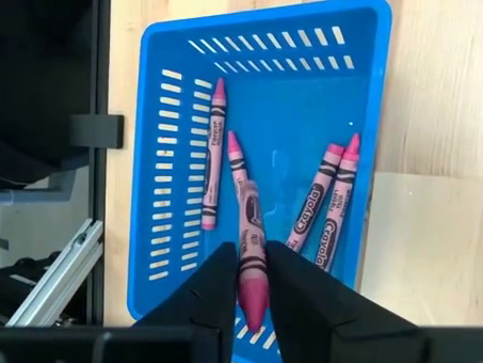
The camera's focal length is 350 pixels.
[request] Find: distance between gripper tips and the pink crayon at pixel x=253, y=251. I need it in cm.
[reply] 1.1cm
